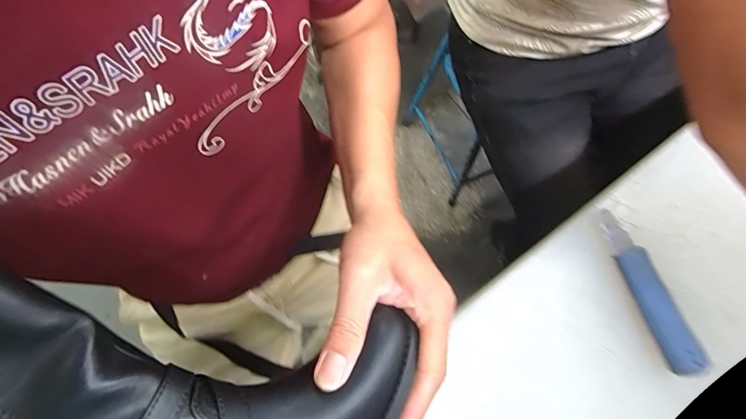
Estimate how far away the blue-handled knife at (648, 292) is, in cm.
34.1
